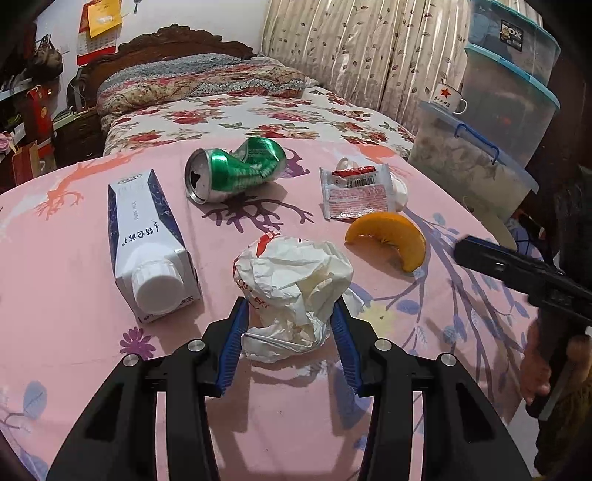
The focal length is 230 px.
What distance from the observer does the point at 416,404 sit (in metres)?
0.12

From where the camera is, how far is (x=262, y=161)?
230 mm

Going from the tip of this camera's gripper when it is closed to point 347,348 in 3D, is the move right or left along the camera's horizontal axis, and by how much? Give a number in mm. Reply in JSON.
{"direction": "right", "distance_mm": 23}

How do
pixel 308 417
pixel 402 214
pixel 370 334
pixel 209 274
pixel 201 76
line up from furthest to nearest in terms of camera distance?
pixel 201 76
pixel 402 214
pixel 209 274
pixel 308 417
pixel 370 334

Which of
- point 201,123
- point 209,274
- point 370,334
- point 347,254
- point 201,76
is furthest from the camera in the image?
point 201,76

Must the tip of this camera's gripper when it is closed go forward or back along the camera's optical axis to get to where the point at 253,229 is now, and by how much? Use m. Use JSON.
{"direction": "forward", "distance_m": 0.079}

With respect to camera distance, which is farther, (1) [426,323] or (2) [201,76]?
(2) [201,76]

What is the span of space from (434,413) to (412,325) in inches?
5.26

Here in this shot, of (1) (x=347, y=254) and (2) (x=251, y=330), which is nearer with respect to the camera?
(2) (x=251, y=330)

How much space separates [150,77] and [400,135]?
167.0 cm

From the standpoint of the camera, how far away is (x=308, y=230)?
8.82 inches

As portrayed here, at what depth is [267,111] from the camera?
0.88 m

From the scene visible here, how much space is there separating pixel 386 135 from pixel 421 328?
105.1 centimetres

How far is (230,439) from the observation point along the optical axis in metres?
0.09

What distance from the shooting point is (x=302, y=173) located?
320 mm

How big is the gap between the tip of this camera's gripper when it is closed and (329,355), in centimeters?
4.5

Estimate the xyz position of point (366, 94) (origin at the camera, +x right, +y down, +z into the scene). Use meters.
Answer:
(0.523, -1.061, 1.240)

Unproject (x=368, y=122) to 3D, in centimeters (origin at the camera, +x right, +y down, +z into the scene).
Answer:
(42.5, -68.7, 104.8)

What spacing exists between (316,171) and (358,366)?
311 mm

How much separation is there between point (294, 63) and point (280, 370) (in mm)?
2163

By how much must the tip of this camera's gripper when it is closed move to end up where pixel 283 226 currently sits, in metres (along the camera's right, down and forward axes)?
(-0.007, -0.057, 0.091)

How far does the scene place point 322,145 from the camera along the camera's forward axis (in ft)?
1.49

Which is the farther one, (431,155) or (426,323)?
(431,155)

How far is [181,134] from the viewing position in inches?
22.22

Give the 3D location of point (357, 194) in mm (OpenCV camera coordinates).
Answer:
(76, -61, 244)

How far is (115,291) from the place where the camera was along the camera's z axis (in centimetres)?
13.3

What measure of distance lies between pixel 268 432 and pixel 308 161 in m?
0.37
